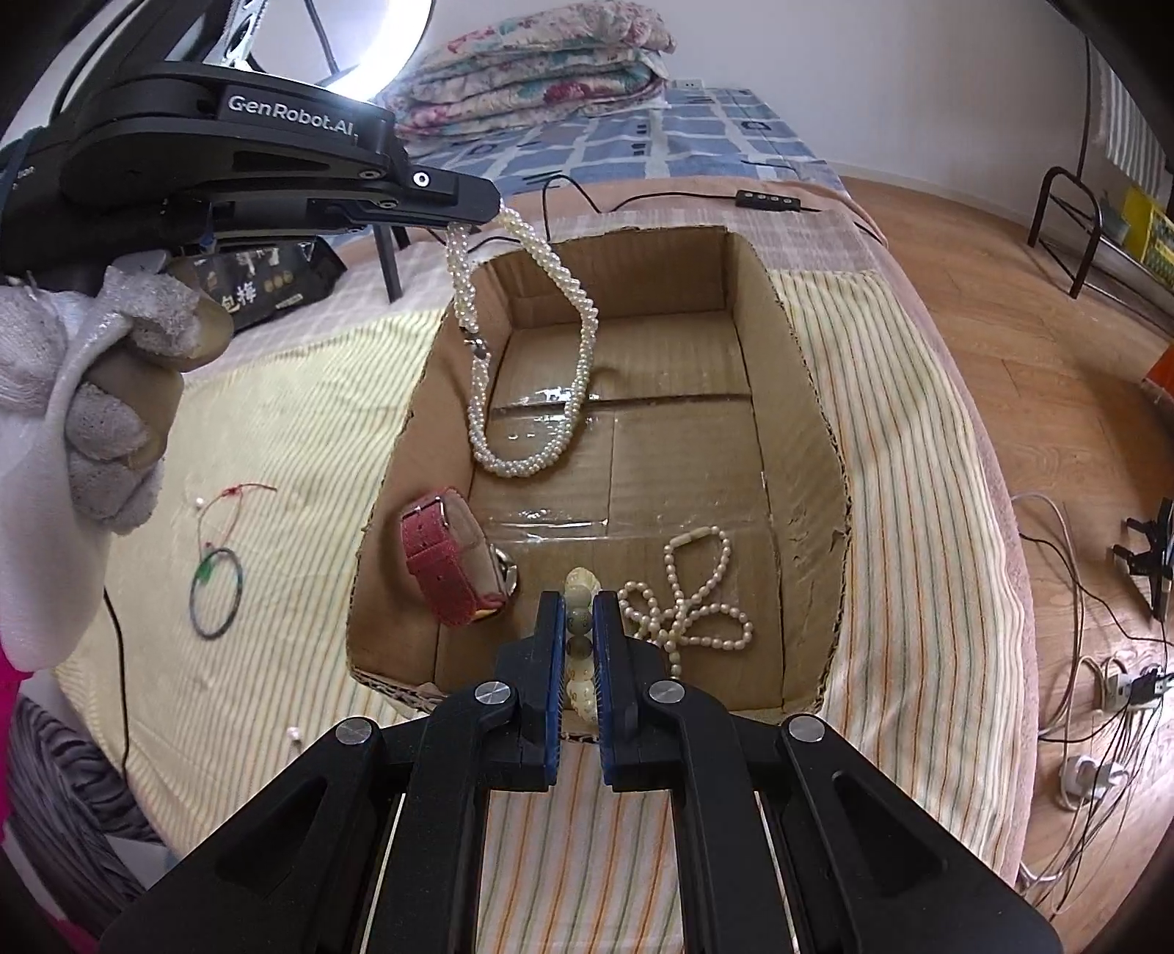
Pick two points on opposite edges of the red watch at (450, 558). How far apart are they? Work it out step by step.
True span ≈ 5.4 cm
Opposite edges: (409, 505), (493, 613)
Span in the image = √((493 - 409)² + (613 - 505)²) = 137 px
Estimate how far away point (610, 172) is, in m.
0.526
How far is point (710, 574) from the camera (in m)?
0.184
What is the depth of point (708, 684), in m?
0.162
